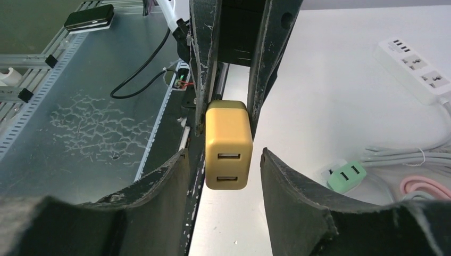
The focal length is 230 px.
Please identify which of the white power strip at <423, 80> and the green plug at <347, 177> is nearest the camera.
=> The green plug
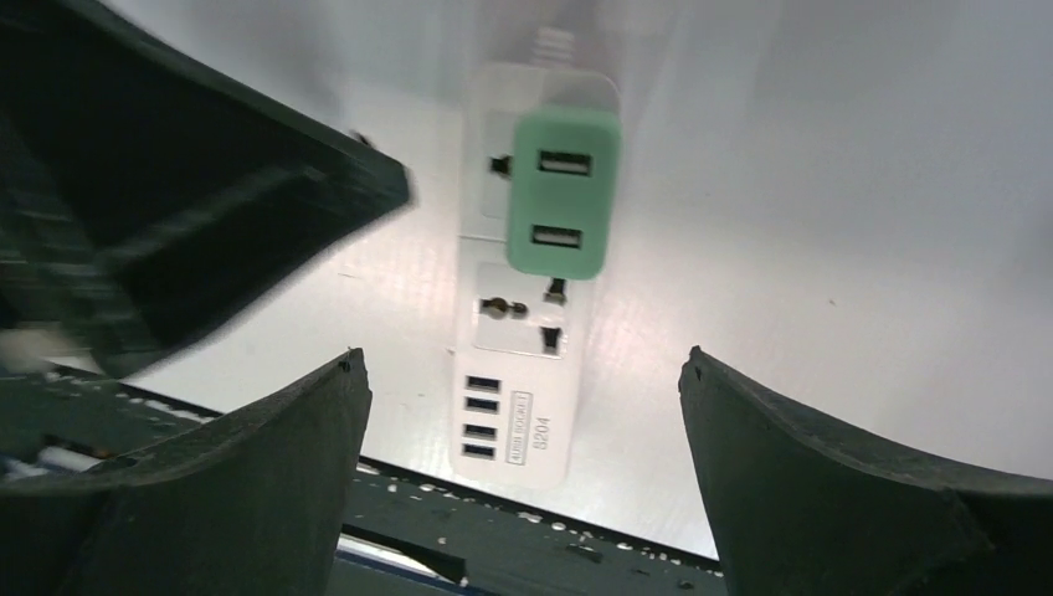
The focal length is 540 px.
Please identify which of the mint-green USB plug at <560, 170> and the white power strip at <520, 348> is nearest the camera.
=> The mint-green USB plug
